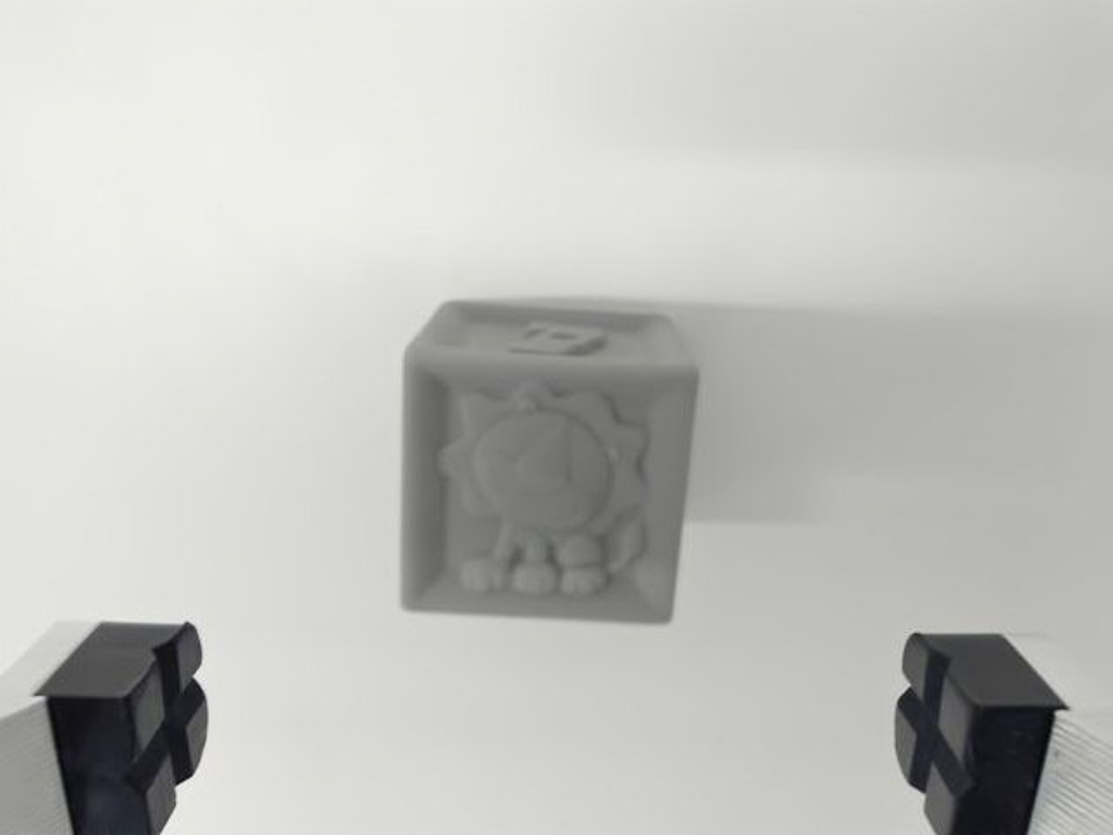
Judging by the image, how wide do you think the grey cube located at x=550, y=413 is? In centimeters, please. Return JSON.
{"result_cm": 5.3}

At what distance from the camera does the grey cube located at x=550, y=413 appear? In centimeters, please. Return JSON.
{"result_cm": 16.3}

